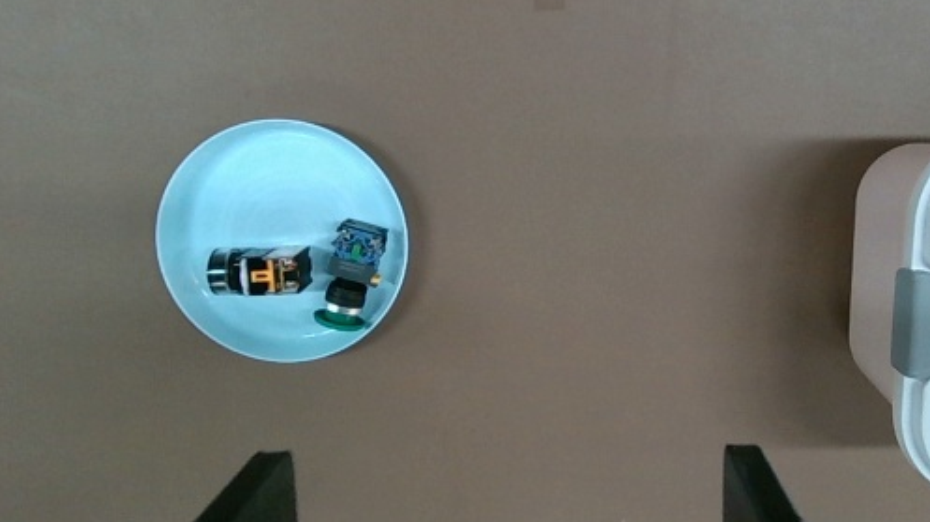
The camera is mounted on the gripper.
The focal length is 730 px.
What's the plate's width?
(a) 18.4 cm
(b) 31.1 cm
(a) 18.4 cm
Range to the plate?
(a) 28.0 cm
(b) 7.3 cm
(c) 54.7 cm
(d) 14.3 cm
(c) 54.7 cm
